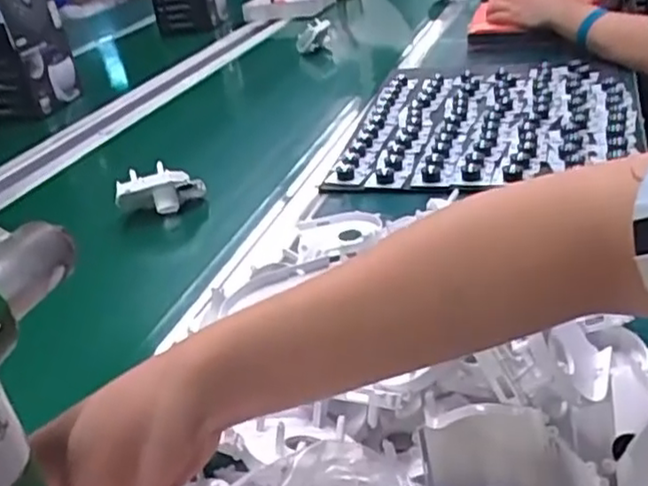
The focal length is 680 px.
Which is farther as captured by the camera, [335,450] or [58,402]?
[58,402]

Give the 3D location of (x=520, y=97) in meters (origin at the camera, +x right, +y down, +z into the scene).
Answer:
(0.272, -0.202, 0.947)

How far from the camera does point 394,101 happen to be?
3.223 ft

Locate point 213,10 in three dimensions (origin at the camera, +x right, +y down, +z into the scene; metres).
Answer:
(-0.271, -0.568, 1.672)

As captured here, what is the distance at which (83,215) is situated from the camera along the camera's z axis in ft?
3.980

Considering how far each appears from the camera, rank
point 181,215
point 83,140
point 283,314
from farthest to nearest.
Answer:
1. point 83,140
2. point 181,215
3. point 283,314

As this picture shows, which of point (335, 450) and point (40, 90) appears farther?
point (40, 90)

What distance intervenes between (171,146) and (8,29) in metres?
0.358

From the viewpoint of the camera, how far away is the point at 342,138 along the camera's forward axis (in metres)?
0.916

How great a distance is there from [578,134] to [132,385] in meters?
0.653

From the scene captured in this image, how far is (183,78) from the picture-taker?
4.055ft

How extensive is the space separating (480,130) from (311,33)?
573 millimetres

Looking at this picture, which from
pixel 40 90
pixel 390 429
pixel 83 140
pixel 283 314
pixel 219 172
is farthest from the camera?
pixel 219 172

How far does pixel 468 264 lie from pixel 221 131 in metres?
1.171

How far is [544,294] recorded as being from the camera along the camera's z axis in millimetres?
321

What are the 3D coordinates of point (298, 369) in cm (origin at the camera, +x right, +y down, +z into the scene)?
(-1.2, 5.6, 30.6)

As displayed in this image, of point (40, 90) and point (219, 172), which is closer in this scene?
point (40, 90)

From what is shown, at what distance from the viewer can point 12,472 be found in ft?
0.697

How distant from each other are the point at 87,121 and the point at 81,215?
0.613 ft

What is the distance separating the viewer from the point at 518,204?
1.037ft

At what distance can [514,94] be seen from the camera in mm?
949

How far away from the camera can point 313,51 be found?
135.5 cm

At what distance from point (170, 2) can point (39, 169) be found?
90.6 cm
